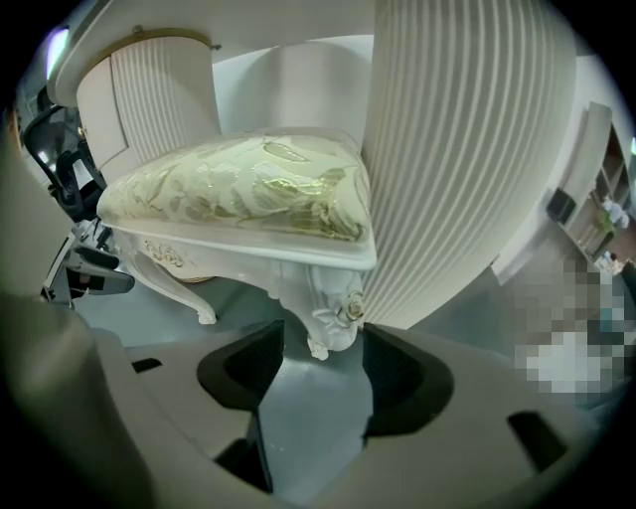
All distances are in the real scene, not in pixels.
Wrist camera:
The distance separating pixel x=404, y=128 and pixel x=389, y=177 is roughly 0.06 metres.
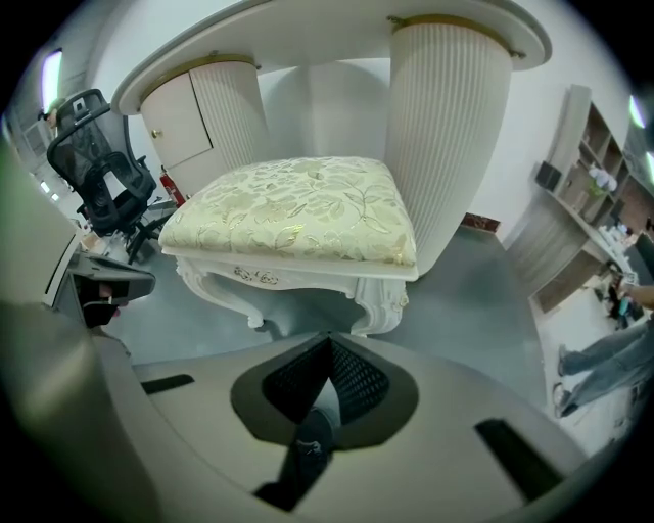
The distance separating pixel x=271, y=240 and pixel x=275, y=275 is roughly 0.05 metres.
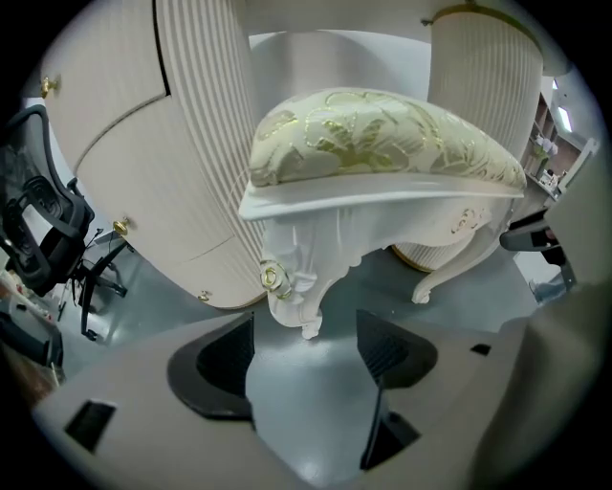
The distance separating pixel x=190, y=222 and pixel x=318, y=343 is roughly 0.39 metres.
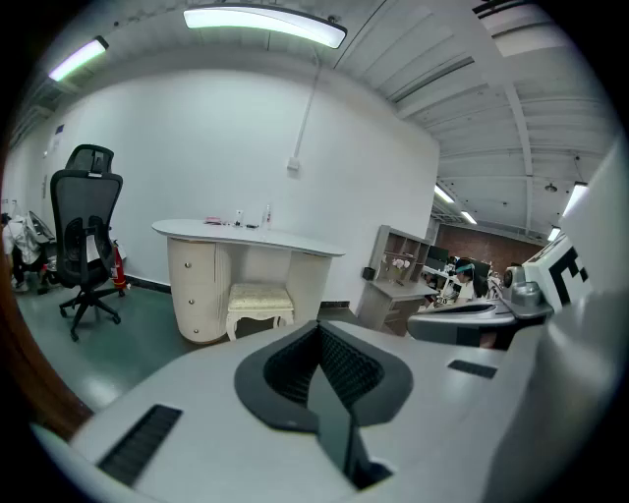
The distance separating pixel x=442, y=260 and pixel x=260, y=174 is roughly 3.97 metres.
